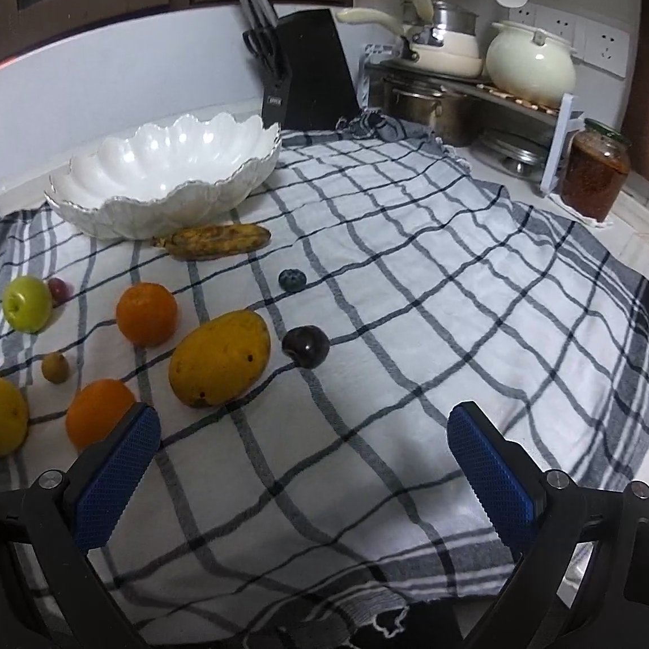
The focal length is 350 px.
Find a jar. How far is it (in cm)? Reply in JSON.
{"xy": [588, 179], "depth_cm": 35.4}
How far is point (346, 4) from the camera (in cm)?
55.8
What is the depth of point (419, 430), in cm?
18.5
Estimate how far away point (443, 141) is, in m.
0.542
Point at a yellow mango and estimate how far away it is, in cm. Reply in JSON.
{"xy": [223, 356], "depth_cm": 18.8}
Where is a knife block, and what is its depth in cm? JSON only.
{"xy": [312, 95], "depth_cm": 49.1}
